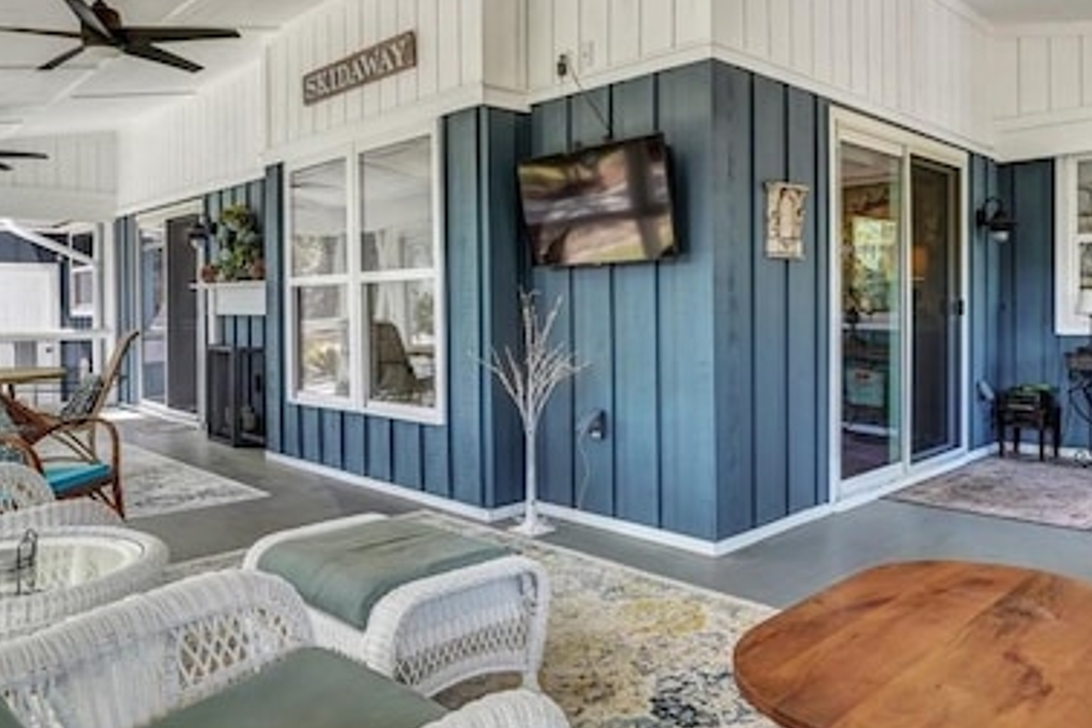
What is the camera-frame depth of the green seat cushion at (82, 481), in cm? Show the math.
Edge pixels: (43, 476), (114, 476)
Actual span across the view ≈ 30.5 cm
Apparent span = 114 − 43 = 71 px
Focal length ≈ 860 px
Depth = focal length × actual span / apparent span = 860 × 30.5 / 71 = 369.4 cm
